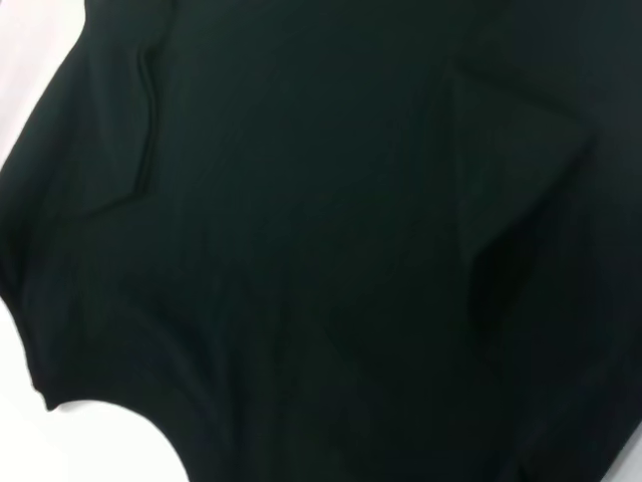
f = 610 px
Taking depth into account, the spot at pixel <135, 24> and the spot at pixel <79, 135> are 4 inches apart.
Seen from the camera, the spot at pixel <28, 232> lies at a depth of 19 inches.
The straight-line distance between the spot at pixel <143, 34> and the spot at pixel <28, 232> is 7 inches.
